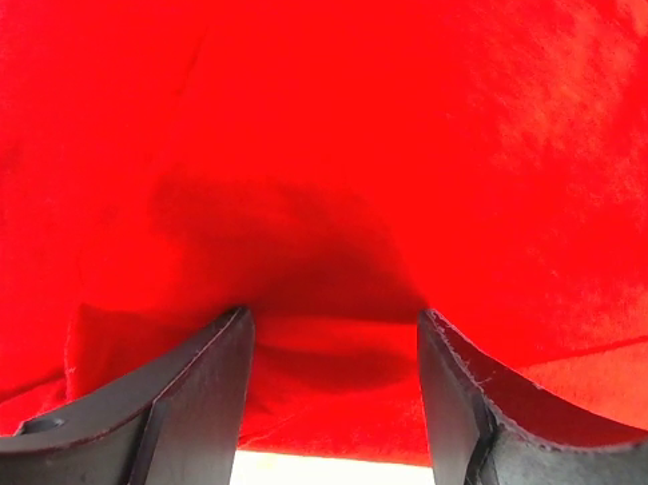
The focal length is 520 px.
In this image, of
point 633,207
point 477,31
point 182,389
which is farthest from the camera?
point 633,207

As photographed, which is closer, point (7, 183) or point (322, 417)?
point (7, 183)

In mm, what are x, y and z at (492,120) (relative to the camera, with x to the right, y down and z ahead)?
(42, -30, 127)

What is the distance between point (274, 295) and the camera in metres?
0.14

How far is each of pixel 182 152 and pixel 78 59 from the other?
29mm

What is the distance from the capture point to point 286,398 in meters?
0.16

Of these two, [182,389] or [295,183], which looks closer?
[182,389]

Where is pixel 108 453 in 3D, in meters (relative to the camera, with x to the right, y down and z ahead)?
(-0.026, 0.025, 0.065)

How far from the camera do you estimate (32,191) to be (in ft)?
0.41

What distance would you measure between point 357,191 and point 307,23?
4.1cm

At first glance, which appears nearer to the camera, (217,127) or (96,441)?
(96,441)

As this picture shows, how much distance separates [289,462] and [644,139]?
158mm

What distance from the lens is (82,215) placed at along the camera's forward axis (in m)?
0.13

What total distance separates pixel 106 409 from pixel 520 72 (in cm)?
11.3

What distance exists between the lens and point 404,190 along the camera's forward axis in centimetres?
13.2

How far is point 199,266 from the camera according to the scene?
0.445 ft

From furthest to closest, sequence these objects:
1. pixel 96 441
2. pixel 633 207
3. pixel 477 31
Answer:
pixel 633 207
pixel 477 31
pixel 96 441

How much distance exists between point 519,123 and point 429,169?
0.03 metres

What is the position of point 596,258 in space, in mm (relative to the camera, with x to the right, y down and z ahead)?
(81, 5, 148)

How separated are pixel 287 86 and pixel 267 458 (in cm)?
13.4

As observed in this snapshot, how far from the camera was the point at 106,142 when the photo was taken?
122mm

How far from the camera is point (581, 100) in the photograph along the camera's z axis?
0.417 ft

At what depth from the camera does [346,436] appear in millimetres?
165
